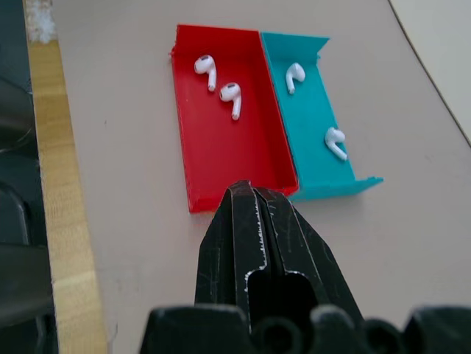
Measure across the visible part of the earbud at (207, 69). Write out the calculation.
True span ~ 2.3 cm
Opposite edges: (199, 58), (216, 81)
Span in the image = sqrt((216 - 199)**2 + (81 - 58)**2) = 29 px
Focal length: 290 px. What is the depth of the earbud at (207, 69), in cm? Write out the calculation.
Depth = focal length * true span / span in the image = 290 * 2.3 / 29 = 23.0 cm
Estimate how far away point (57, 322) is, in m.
0.17
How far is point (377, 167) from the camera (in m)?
0.26
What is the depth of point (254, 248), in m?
0.06
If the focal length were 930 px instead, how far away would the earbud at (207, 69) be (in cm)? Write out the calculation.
Depth = focal length * true span / span in the image = 930 * 2.3 / 29 = 73.8 cm
